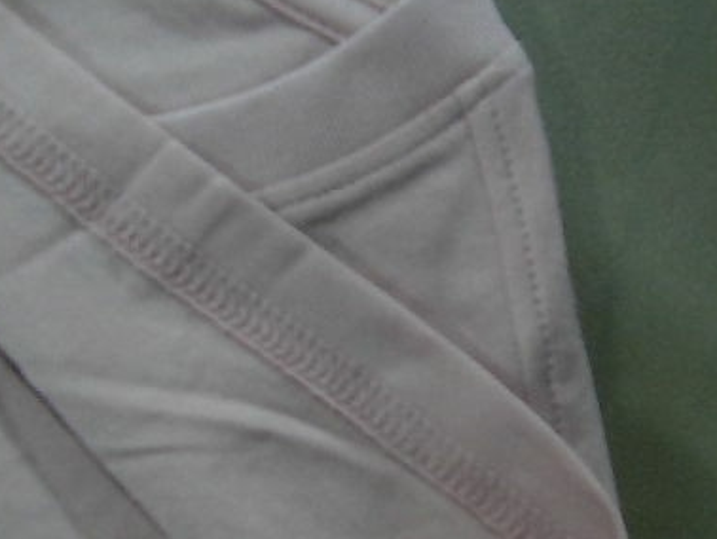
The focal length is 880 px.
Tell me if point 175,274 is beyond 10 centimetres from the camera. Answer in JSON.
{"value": true}
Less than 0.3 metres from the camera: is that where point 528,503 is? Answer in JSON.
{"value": true}
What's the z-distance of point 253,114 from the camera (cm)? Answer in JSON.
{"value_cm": 14.5}
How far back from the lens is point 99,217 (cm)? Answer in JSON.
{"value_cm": 14.3}
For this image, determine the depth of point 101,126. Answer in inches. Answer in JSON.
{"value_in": 5.7}
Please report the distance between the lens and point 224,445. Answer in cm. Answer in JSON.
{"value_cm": 13.8}
